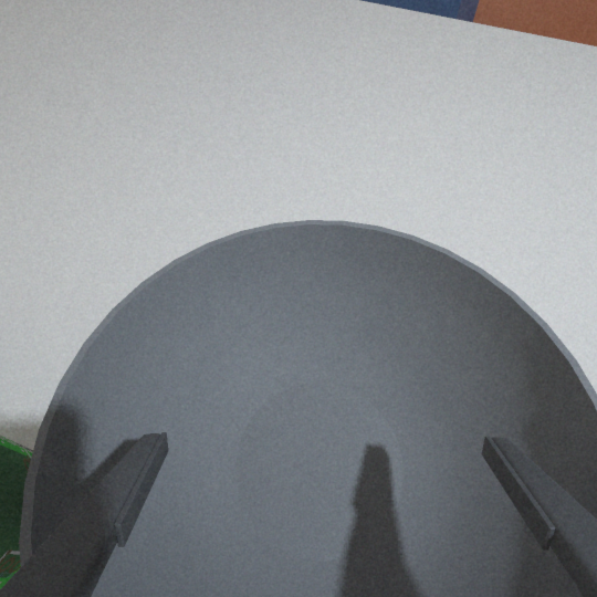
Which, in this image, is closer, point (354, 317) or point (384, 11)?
point (354, 317)

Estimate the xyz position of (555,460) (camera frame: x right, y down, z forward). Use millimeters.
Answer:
(91, 57, 136)

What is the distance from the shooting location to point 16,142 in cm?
33.5

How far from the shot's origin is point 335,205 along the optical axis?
0.926 ft

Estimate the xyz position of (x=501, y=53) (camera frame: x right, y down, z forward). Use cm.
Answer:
(22.2, -26.8, 42.1)

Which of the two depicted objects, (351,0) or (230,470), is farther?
(351,0)

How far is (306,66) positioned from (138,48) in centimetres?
19.7

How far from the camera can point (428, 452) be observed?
0.17 metres

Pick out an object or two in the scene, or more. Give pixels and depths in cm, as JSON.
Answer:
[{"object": "bowl", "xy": [323, 429], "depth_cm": 18.4}]

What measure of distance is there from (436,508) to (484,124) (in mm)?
320

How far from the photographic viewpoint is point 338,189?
0.29 metres

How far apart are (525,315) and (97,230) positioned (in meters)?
0.26

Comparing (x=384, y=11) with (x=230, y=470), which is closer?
(x=230, y=470)

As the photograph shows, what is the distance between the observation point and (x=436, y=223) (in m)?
0.27

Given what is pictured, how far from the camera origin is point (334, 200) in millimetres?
285

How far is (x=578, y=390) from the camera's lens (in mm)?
132

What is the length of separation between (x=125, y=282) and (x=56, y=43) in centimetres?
39.1

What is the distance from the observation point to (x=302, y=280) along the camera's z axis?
19.4 centimetres
